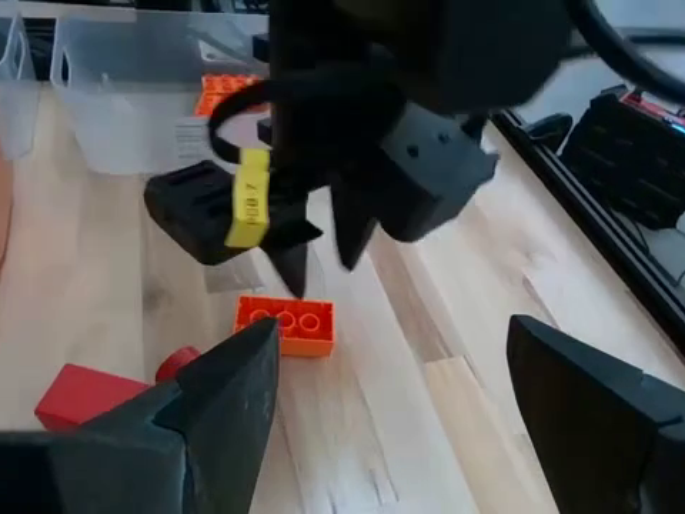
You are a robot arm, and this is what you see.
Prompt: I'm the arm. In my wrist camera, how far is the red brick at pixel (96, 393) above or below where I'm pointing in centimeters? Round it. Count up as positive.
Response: -10

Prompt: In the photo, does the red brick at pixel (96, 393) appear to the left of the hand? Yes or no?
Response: Yes.

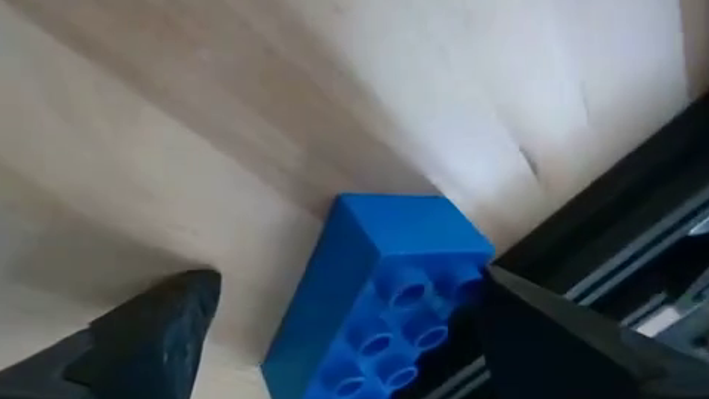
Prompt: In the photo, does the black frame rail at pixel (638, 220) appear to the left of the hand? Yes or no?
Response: No.

